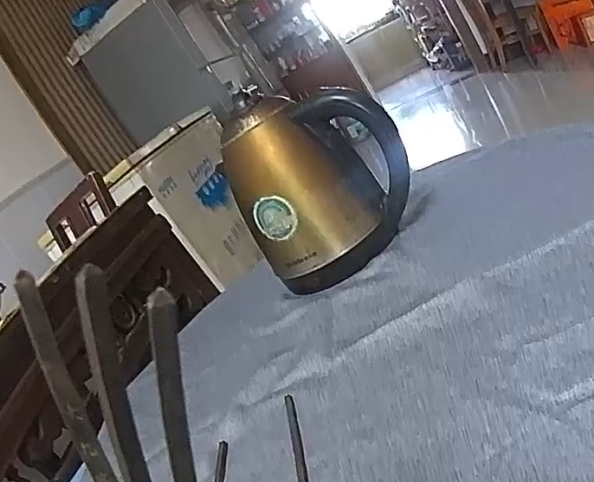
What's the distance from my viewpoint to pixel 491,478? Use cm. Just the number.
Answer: 25.0
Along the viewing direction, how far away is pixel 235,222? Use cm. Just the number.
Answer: 235.8
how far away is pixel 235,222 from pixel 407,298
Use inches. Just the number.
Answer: 76.1
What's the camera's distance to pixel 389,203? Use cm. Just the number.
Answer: 58.0
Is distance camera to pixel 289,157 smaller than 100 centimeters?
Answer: yes
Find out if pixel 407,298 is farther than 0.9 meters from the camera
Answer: no
